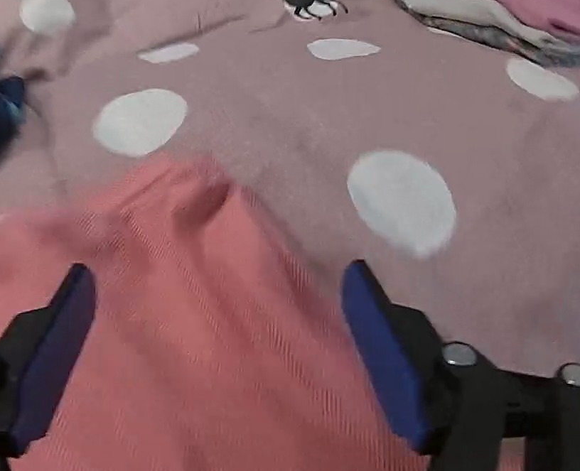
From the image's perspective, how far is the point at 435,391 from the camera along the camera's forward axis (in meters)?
0.077

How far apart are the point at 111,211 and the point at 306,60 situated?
0.206 meters

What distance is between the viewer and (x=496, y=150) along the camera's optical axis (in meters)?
0.267

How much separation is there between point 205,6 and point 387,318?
48.7 cm

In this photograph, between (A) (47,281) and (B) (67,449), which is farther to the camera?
(A) (47,281)

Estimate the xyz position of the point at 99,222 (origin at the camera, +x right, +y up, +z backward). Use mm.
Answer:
(-97, 5, -210)

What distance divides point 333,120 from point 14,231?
208 mm

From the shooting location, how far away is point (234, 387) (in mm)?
170

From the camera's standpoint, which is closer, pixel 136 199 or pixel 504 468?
pixel 504 468

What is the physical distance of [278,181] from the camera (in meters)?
0.240

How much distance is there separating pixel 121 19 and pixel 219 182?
1.178ft

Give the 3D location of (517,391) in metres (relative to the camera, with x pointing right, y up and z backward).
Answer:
(0.047, -0.034, -0.077)

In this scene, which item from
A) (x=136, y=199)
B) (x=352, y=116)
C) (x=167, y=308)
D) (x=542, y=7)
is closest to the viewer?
(x=167, y=308)

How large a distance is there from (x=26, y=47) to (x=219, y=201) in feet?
1.184

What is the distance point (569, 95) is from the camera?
29.7 centimetres

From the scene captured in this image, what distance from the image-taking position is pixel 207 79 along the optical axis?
305mm

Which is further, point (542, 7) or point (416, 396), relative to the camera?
point (542, 7)

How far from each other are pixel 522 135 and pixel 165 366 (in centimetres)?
26.8

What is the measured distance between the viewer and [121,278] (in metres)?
0.195

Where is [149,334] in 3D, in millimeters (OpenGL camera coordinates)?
(-59, -45, -181)

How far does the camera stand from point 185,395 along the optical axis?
16.8cm

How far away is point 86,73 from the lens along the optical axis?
1.110ft

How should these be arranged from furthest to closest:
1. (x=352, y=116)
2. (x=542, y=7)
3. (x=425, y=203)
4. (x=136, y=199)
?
1. (x=542, y=7)
2. (x=352, y=116)
3. (x=425, y=203)
4. (x=136, y=199)
